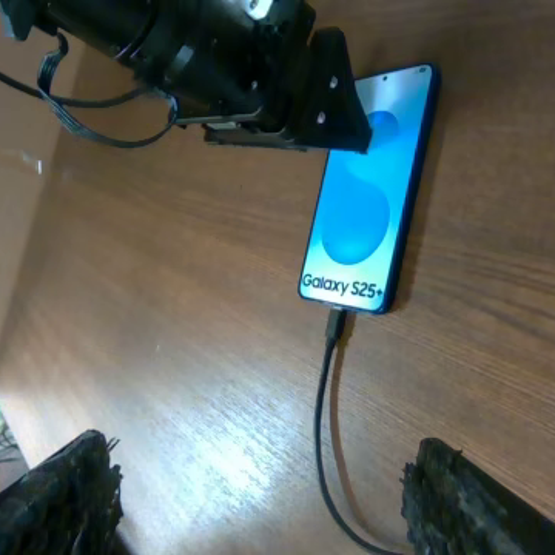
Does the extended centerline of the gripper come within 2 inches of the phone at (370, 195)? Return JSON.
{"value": false}

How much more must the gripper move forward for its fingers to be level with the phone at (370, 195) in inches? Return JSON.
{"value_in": 9.5}

